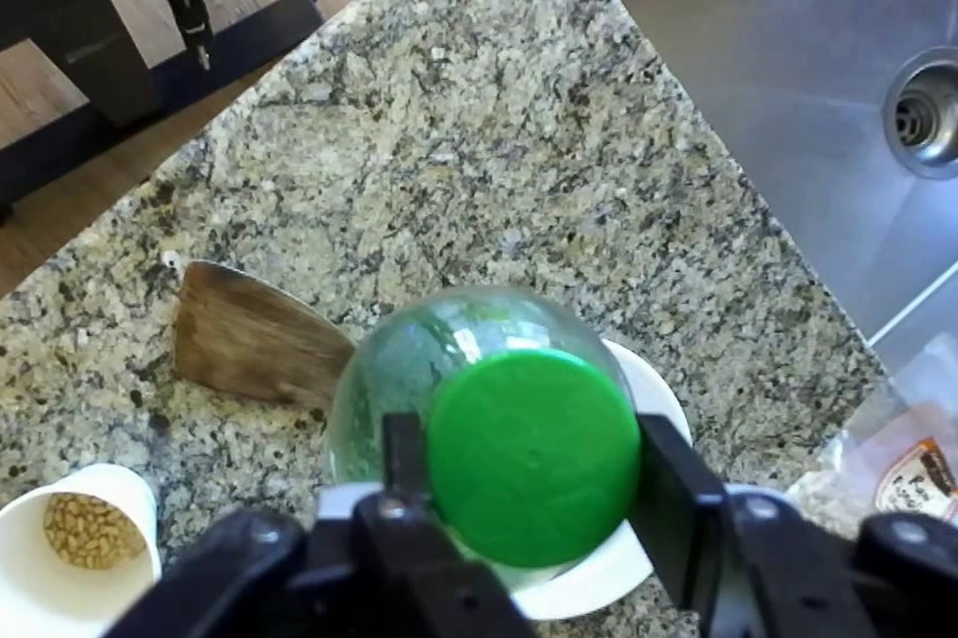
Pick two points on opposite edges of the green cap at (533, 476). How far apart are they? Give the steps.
True size ≈ 4.0 cm
Edges: (533, 350), (533, 566)
Size in the image = 566 - 350 = 216 px
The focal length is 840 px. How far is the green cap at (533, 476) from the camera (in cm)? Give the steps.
Distance from the camera = focal length × true size / size in the image = 840 × 4.0 / 216 = 15.6 cm
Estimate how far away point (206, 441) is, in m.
0.524
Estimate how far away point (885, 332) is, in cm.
76.4
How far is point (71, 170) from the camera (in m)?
1.267
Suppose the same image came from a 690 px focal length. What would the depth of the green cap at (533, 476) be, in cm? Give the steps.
Distance from the camera = focal length × true size / size in the image = 690 × 4.0 / 216 = 12.8 cm
